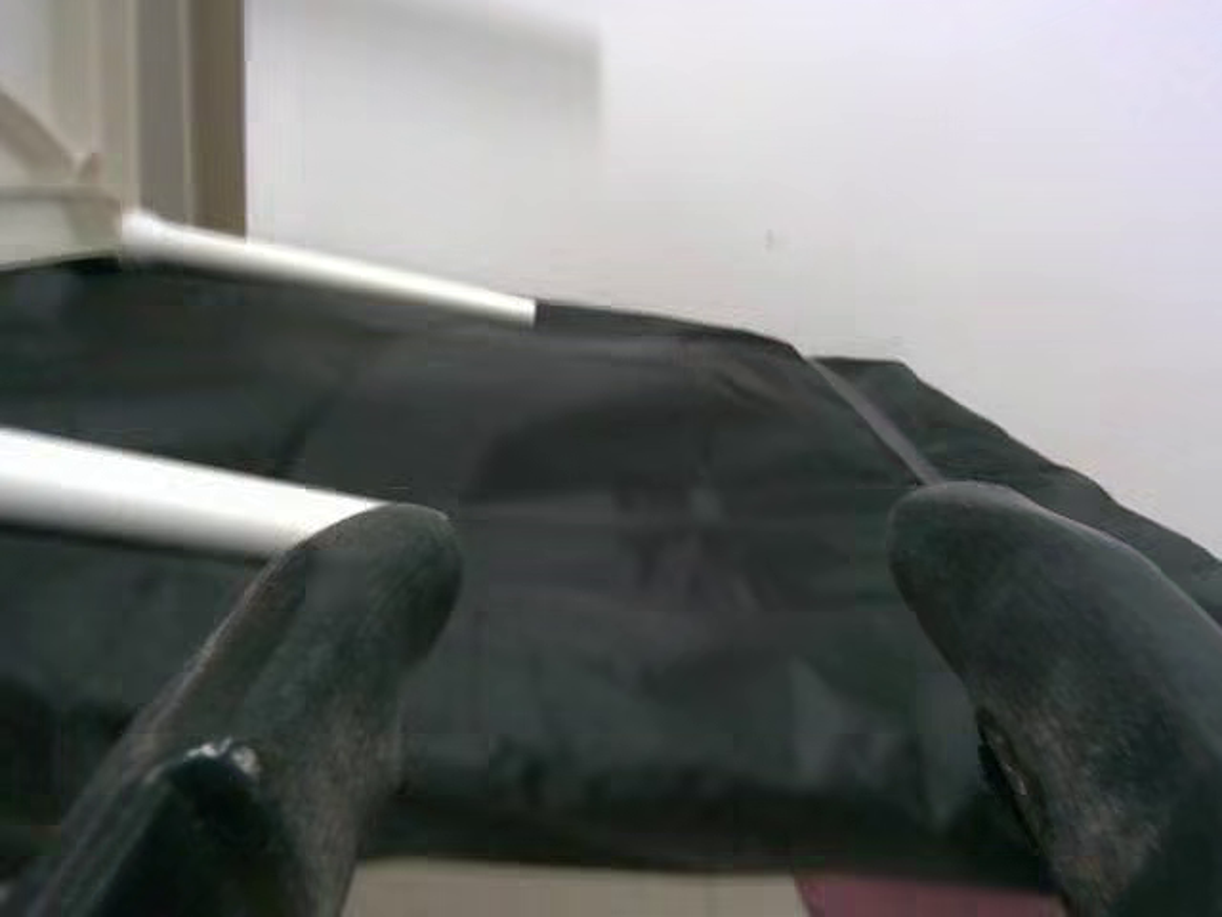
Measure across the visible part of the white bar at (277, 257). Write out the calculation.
Real span ≈ 36.1 cm
Edges: (121, 232), (533, 300)
Span in the image = sqrt((533 - 121)^2 + (300 - 232)^2) = 418 px
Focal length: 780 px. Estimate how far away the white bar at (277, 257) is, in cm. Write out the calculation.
Depth = focal length * real span / span in the image = 780 * 36.1 / 418 = 67.4 cm
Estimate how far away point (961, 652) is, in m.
0.08
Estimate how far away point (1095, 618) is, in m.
0.07
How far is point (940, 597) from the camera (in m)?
0.09
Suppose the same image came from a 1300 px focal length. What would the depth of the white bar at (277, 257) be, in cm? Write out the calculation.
Depth = focal length * real span / span in the image = 1300 * 36.1 / 418 = 112.3 cm
